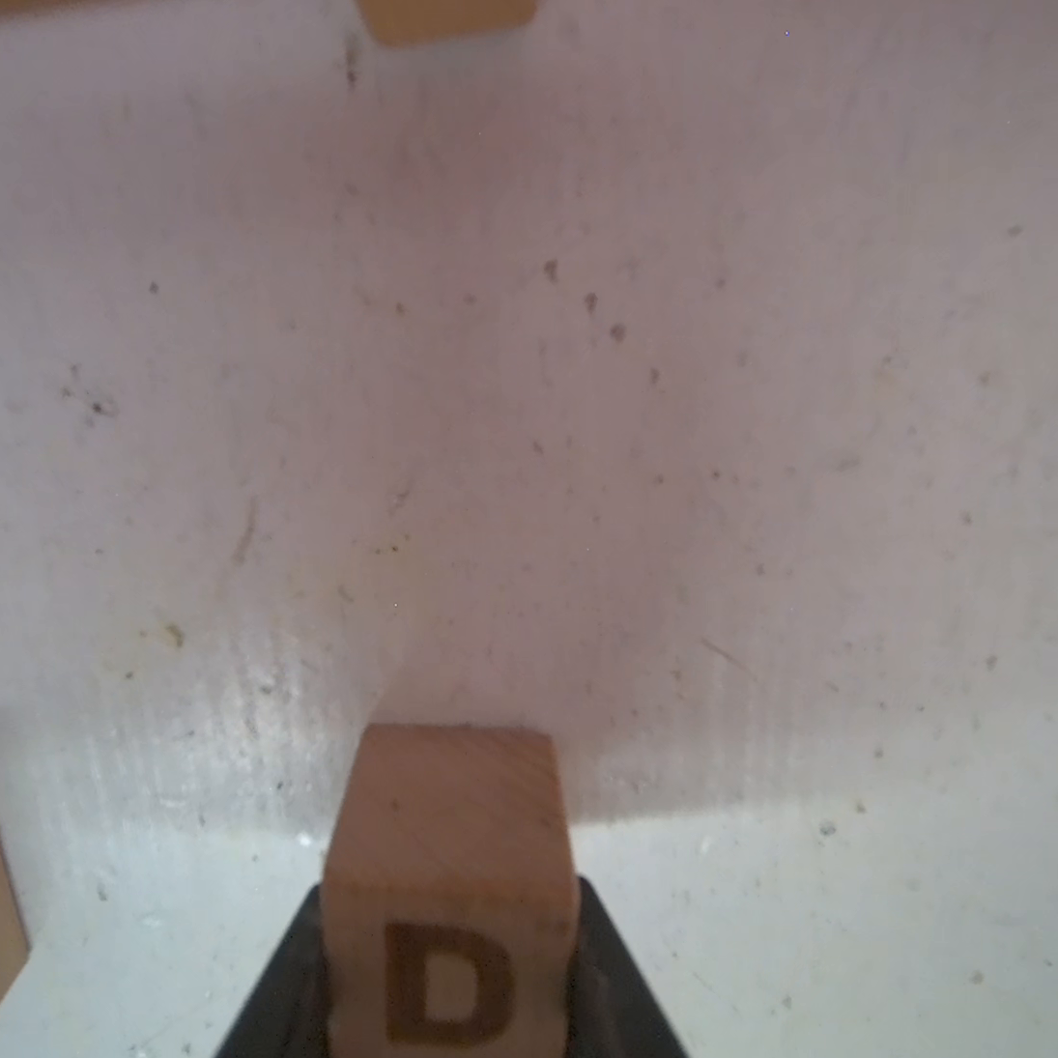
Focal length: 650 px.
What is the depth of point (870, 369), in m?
0.087
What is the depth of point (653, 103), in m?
0.078
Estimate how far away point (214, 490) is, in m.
0.092
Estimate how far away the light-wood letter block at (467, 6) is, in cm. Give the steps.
Real size ~ 1.9 cm
Opposite edges: (358, 6), (535, 6)
Apparent size = 535 - 358 = 177 px
Depth = focal length * real size / apparent size = 650 * 1.9 / 177 = 7.0 cm
